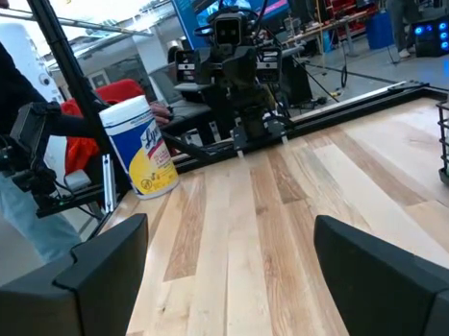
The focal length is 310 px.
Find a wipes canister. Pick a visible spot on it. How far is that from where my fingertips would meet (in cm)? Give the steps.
Where the fingertips would meet: pixel (232, 226), depth ≈ 10.9 cm
Wipes canister: pixel (128, 119), depth ≈ 63.6 cm
Ahead = object depth − fingertip depth = 63.6 − 10.9 = 52.7 cm
Right of the fingertips ≈ -16.0 cm
Down from the fingertips ≈ -12.9 cm
Distance = √(ahead² + right² + down²) = √(52.7² + (-16.0)² + (-12.9)²) = 56.6 cm
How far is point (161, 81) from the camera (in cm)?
289.8
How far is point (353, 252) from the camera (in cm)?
8.2
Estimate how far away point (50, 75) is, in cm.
415.5
